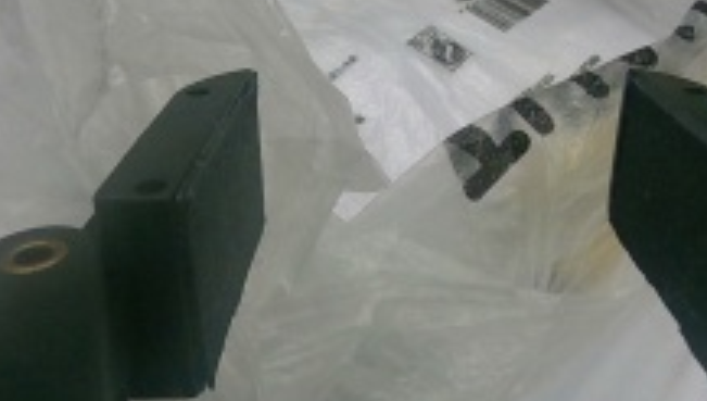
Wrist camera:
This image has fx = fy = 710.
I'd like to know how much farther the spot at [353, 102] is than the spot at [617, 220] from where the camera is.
5 inches
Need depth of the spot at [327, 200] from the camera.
5 inches
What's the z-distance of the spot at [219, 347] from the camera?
3 inches
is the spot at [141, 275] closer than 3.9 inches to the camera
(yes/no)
yes
